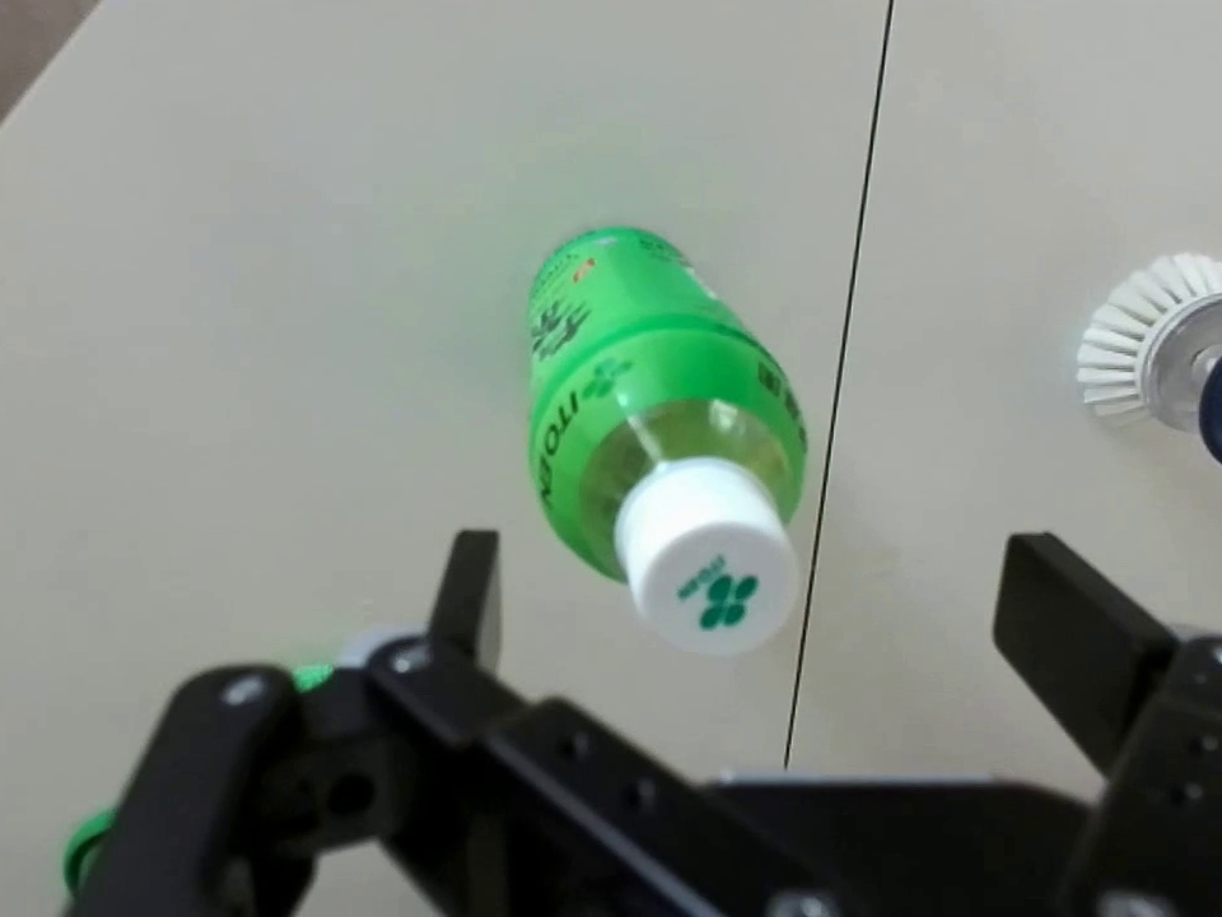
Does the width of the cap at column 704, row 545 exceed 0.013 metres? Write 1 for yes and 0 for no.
1
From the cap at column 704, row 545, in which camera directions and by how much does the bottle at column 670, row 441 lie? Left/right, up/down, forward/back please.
0.004 metres to the left, 0.020 metres up and 0.026 metres forward
